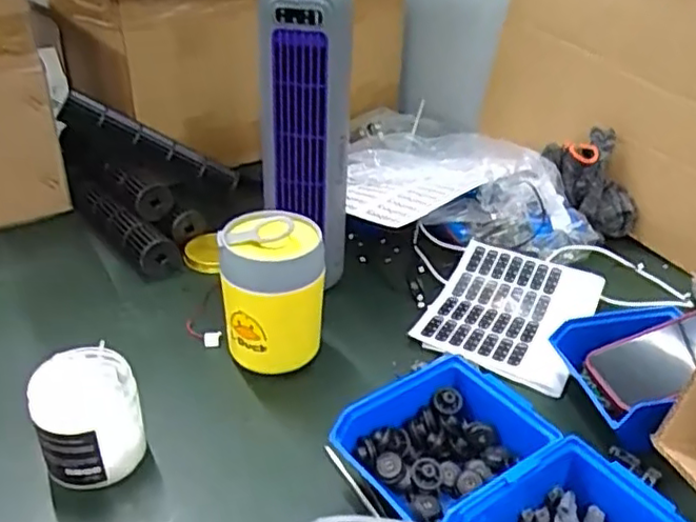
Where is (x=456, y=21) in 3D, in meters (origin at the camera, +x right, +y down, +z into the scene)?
(0.194, -0.428, 1.191)

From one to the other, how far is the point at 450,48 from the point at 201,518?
3.237 ft

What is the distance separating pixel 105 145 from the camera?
889 millimetres

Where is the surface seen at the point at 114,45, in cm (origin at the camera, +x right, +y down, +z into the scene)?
(-30.2, -27.9, 87.5)

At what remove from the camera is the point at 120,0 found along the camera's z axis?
0.802 meters

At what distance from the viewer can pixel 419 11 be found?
1.116 meters

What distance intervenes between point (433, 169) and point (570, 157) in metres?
0.175

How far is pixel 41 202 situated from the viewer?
86.1cm

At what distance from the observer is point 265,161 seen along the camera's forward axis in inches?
40.16

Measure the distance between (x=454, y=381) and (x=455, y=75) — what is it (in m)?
0.885

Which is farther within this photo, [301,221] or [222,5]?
[222,5]

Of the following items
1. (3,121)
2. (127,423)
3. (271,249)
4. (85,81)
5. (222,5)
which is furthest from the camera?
(85,81)

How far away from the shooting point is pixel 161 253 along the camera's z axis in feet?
2.530

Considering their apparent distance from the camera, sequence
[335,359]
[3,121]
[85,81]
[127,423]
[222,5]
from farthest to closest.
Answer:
[85,81]
[222,5]
[3,121]
[335,359]
[127,423]

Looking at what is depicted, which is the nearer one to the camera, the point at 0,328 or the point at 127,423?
the point at 127,423

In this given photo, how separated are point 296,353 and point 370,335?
0.110 meters

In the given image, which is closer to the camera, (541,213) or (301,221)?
(301,221)

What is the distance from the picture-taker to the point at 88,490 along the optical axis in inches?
20.47

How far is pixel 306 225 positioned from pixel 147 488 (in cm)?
25.8

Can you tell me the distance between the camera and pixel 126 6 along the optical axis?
2.616 feet

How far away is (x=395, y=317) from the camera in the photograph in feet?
2.398

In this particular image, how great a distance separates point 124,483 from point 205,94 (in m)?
0.801

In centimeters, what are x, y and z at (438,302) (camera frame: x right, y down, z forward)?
(10.1, 4.6, 74.2)
